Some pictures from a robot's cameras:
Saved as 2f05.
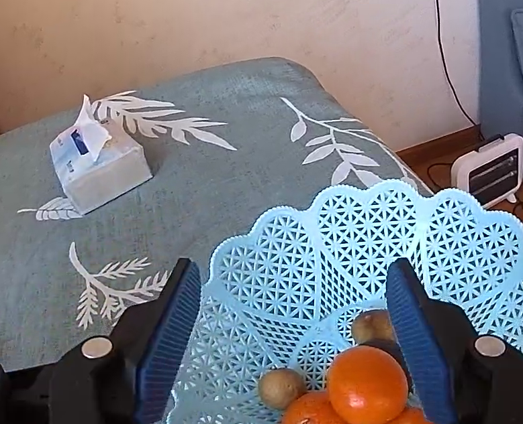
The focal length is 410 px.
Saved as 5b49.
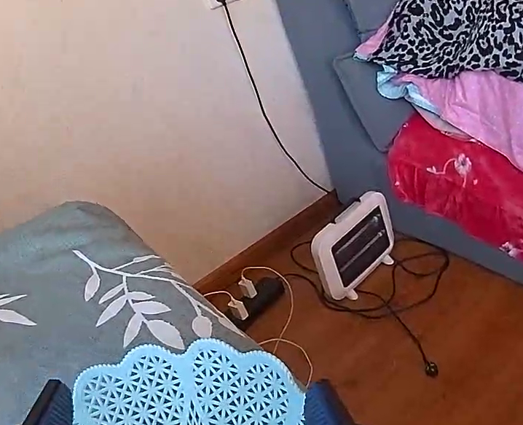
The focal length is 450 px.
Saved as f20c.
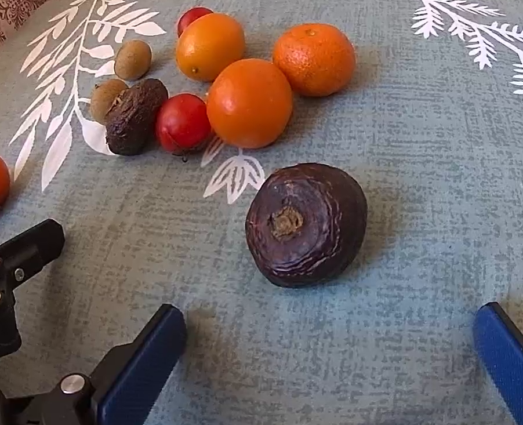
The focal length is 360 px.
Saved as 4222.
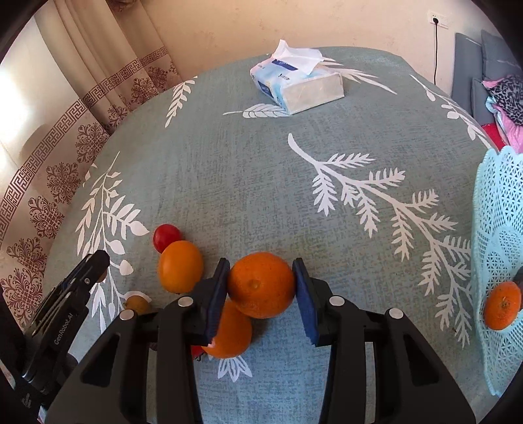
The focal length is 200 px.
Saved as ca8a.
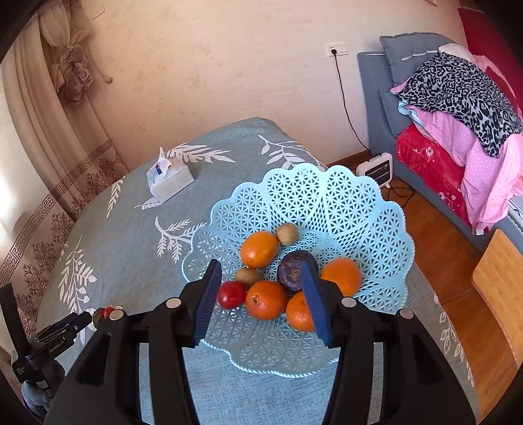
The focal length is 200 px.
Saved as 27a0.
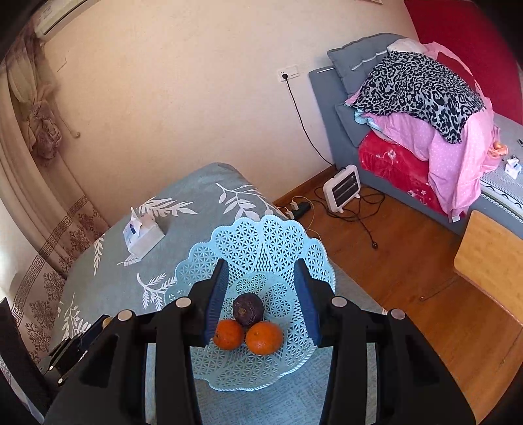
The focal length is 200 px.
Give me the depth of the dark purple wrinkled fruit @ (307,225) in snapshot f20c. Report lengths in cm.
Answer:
10.5 centimeters.
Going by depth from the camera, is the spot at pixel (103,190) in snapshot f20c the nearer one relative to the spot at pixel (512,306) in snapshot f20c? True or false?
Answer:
False.
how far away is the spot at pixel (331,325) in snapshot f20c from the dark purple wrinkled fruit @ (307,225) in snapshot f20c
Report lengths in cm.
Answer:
3.3 centimeters.
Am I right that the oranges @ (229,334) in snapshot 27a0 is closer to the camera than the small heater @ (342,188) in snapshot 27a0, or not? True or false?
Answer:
True.
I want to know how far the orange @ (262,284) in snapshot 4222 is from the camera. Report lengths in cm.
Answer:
9.8 centimeters.
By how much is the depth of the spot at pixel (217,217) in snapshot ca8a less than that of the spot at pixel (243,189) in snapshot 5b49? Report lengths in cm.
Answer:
126.2 centimeters.
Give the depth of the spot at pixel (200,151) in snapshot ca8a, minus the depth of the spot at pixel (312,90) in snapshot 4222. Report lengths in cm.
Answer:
30.1 centimeters.
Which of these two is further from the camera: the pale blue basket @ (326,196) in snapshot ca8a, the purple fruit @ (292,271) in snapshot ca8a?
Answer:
The pale blue basket.
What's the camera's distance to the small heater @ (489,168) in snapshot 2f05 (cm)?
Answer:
115.3 centimeters.
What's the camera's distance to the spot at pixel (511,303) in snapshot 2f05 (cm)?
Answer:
19.9 centimeters.
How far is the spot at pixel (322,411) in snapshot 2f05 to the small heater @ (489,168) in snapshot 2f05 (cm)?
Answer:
120.8 centimeters.
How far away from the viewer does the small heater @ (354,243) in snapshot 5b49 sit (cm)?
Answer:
130.4 centimeters.
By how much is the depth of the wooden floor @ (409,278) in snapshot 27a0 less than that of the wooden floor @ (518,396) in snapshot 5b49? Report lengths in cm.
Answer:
13.5 centimeters.
